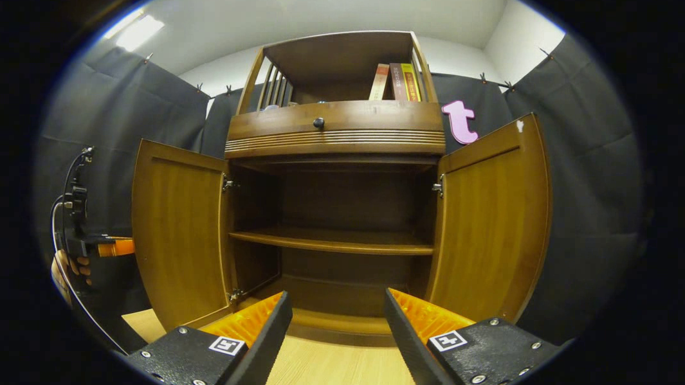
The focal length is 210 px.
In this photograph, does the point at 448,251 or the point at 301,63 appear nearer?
the point at 448,251

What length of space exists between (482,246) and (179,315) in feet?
2.130

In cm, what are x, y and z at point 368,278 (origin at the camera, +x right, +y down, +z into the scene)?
(12.3, 43.8, 84.9)

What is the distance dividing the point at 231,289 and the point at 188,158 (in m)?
0.465

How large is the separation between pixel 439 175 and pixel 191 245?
2.030 ft

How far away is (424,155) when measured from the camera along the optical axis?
1.409 ft

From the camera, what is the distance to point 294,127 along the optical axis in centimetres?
47.9

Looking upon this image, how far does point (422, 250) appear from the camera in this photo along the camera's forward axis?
1.455 feet

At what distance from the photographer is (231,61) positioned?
1.630 meters

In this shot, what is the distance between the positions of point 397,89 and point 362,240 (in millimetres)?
575

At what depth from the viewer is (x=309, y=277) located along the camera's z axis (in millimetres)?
902

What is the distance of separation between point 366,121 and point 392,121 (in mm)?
58

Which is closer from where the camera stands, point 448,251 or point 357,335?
point 448,251

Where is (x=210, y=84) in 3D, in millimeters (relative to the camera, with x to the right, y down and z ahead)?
(-1431, -1372, 1622)

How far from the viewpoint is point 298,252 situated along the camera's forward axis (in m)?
0.924

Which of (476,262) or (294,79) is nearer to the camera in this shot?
(476,262)

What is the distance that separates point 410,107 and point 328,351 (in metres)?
0.808

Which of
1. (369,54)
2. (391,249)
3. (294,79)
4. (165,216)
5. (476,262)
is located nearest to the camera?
(476,262)

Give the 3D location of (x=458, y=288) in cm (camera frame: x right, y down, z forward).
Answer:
(21.0, 19.2, 28.8)

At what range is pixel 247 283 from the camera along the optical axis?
24.17 inches

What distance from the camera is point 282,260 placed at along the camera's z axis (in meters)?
0.935

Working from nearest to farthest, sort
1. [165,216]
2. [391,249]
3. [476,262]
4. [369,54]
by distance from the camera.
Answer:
[476,262], [165,216], [391,249], [369,54]

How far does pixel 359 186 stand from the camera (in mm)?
863
